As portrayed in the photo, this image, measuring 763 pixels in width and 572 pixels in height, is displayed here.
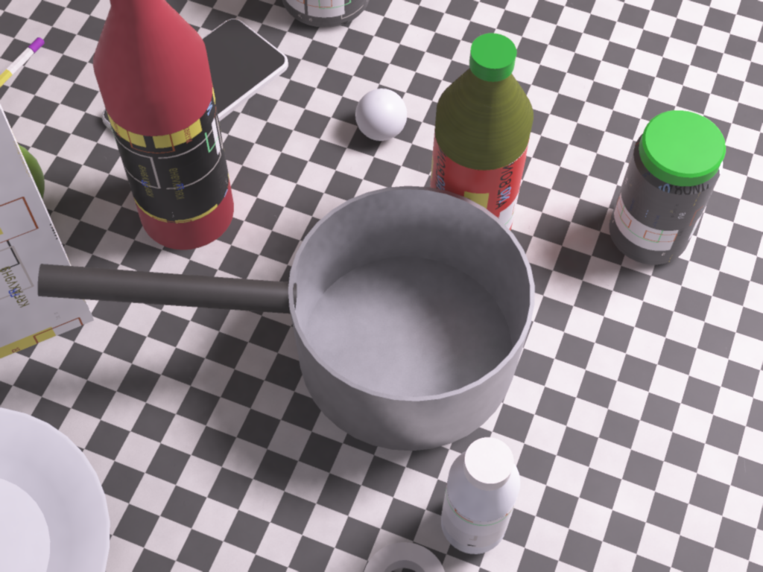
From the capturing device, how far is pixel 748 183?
0.961 meters

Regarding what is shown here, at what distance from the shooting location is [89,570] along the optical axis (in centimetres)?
77.8

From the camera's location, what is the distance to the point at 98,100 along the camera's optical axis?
39.23 inches

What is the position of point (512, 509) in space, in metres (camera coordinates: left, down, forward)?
(-0.085, 0.145, 0.753)

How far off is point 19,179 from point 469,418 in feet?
1.123

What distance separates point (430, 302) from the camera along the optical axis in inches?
35.36

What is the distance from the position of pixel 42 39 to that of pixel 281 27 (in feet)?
0.693

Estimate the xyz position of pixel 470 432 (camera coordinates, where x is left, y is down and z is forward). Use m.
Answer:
(-0.065, 0.107, 0.847)

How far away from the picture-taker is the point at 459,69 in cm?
101.8

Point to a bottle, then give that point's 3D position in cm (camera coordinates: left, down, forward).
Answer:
(480, 496), at (-6.1, 13.1, 72.3)

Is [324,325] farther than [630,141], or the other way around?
[630,141]

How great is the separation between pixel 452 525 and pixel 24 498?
30.2cm

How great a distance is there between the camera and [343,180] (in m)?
0.958

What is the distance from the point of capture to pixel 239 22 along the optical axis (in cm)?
103.1

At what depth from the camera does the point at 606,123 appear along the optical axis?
0.990 m

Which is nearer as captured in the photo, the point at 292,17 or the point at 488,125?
the point at 488,125

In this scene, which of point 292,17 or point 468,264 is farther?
point 292,17

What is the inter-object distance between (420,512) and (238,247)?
260 millimetres
